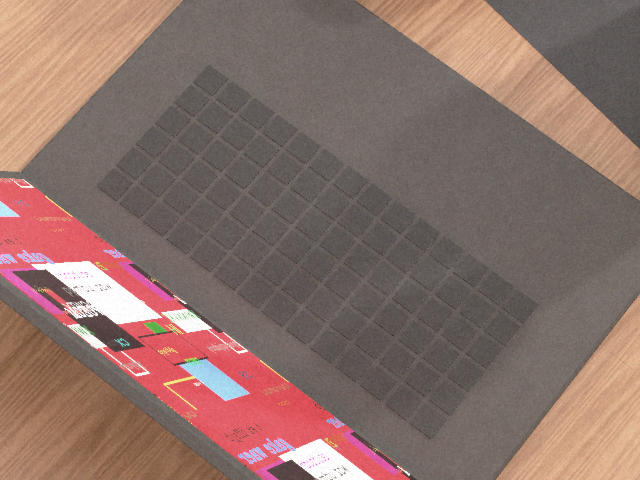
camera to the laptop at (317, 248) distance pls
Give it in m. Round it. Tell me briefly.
Close to 1.2 metres.
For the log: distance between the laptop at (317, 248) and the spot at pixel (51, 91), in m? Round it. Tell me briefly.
Somewhere around 0.2 metres.
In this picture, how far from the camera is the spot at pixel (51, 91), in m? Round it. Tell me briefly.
Around 1.2 metres.
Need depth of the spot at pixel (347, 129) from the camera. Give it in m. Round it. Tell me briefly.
Roughly 1.2 metres.
